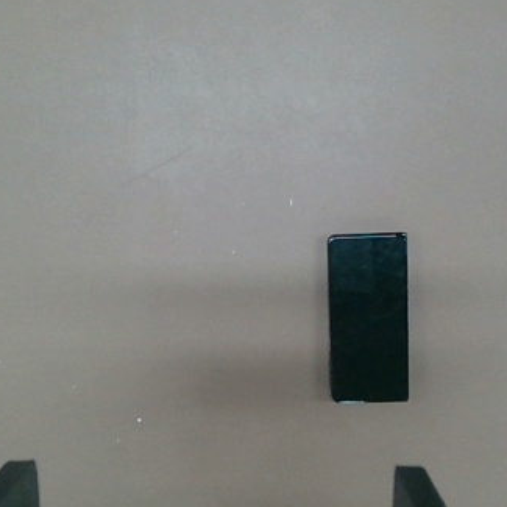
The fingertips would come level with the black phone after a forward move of three hundred eighty-seven millimetres.
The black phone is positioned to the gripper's right.
